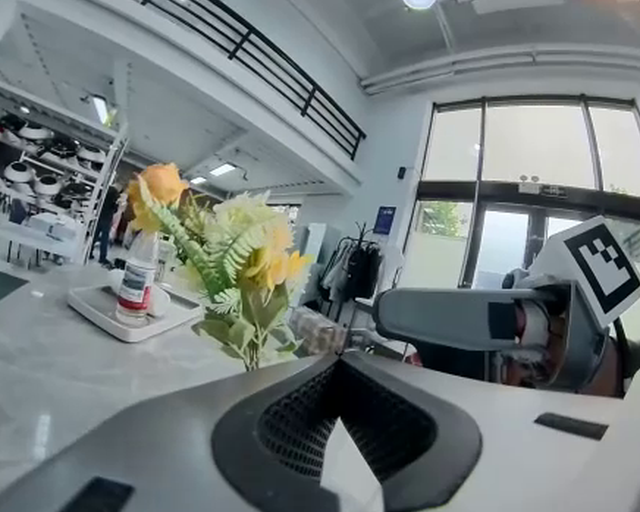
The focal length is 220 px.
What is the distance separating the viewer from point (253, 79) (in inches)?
86.69

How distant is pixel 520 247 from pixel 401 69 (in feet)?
11.809

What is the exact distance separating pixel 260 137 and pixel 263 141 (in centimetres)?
28.8

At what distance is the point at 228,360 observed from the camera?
448mm

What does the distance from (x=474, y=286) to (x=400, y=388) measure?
3102 millimetres

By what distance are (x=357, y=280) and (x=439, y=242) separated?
4.326 feet

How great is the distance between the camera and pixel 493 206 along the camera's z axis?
97.16 inches

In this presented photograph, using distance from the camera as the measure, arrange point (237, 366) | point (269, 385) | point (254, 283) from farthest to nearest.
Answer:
1. point (237, 366)
2. point (254, 283)
3. point (269, 385)

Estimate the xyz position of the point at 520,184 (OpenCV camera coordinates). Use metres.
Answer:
(2.625, -0.949, 2.188)

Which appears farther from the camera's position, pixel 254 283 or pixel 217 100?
pixel 217 100

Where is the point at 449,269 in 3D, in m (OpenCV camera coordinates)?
(1.758, 0.187, 2.716)

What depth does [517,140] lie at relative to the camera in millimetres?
2315

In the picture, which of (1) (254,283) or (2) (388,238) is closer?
(1) (254,283)

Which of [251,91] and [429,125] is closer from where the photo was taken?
[251,91]

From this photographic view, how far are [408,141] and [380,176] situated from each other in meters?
0.783

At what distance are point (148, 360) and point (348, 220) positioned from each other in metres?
3.551

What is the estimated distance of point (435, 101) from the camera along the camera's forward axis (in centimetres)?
330.0

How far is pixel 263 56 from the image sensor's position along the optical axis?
7.835ft

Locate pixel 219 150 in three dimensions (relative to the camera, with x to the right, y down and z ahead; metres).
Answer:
(-1.847, -1.906, 3.645)

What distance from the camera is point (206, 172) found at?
4732mm

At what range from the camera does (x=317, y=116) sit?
10.567 feet

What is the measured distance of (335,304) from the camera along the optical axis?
3.124m

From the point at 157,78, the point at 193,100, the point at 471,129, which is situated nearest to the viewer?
the point at 157,78
